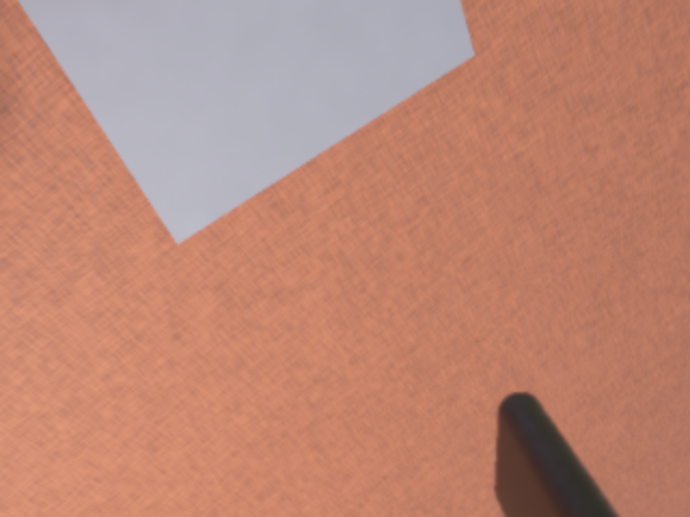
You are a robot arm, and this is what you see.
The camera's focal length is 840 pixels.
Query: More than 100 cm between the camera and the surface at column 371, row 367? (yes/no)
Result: No
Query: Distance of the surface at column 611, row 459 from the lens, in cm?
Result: 91.3
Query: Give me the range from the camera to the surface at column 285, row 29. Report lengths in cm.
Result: 47.4
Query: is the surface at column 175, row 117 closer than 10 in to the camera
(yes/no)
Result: No
